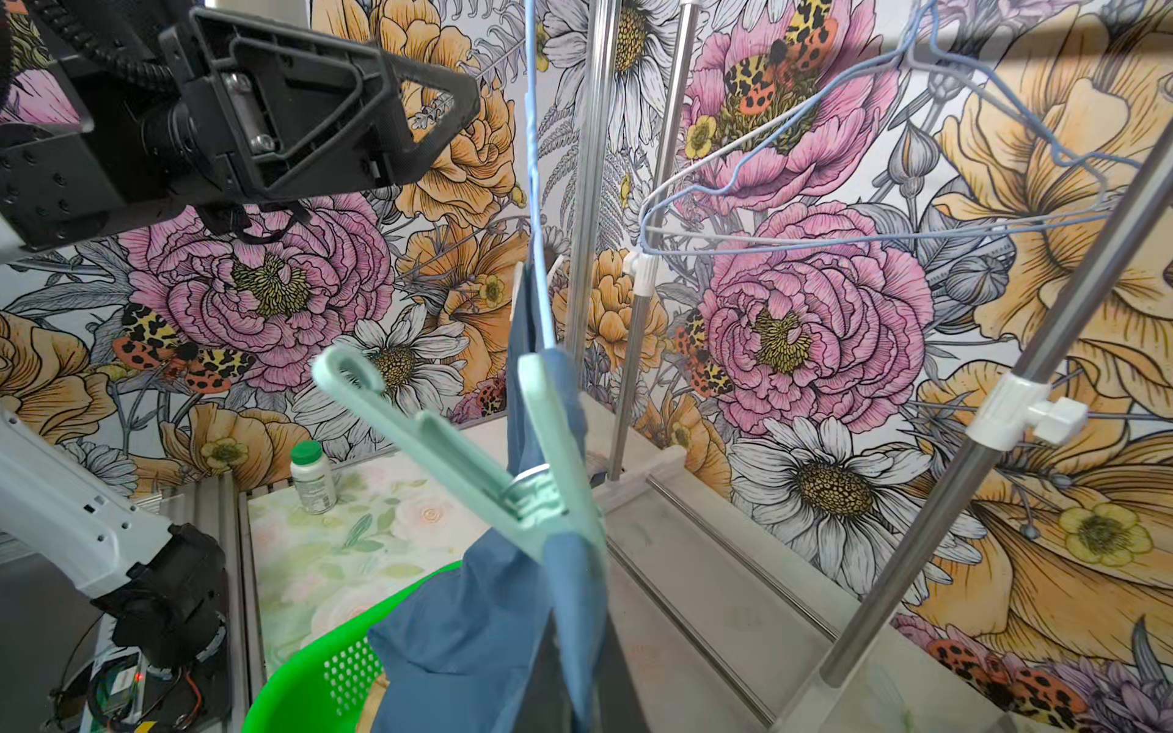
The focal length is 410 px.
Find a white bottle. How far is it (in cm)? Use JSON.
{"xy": [307, 459], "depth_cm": 60.3}
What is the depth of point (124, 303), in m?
0.535
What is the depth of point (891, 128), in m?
0.490
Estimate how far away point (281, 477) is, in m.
0.747
